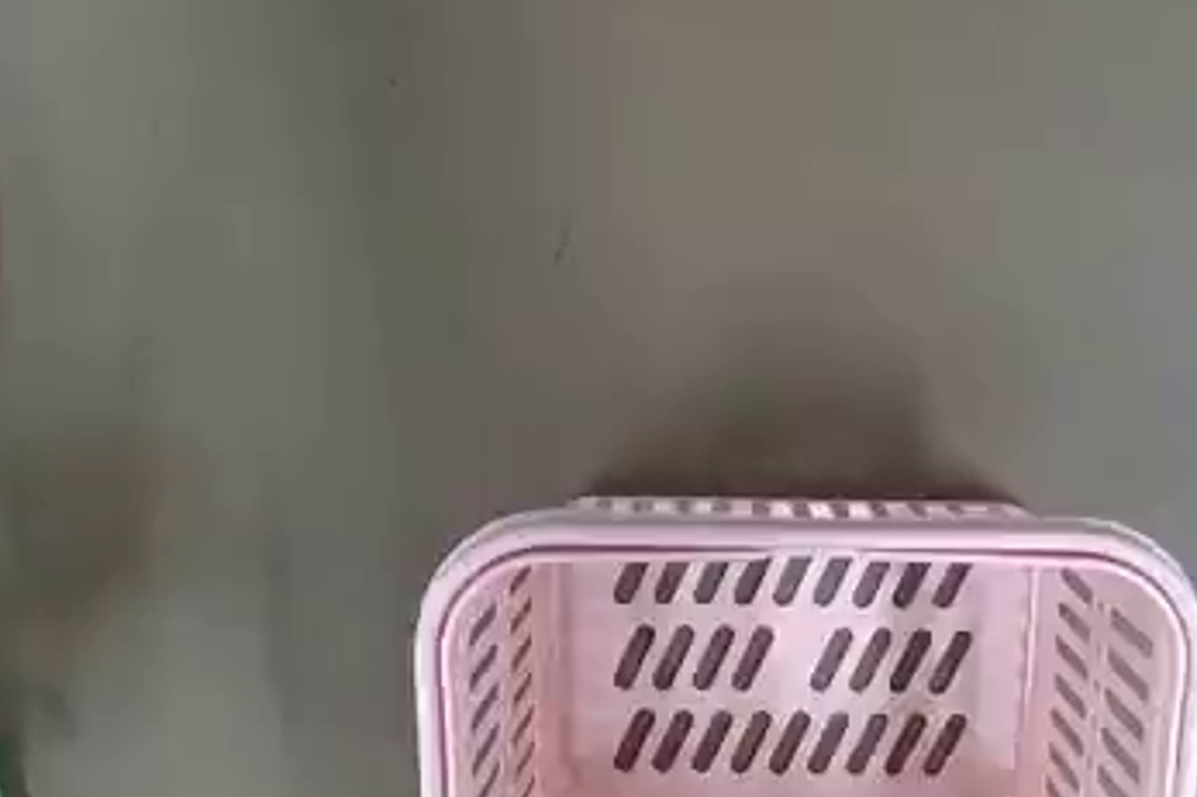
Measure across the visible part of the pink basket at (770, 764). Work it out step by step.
True span: about 27.5 cm
Edges: (422, 776), (1195, 776)
Span in the image = 1195 - 422 = 773 px
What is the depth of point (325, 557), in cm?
61.3
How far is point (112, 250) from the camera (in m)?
0.58
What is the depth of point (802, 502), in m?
0.59
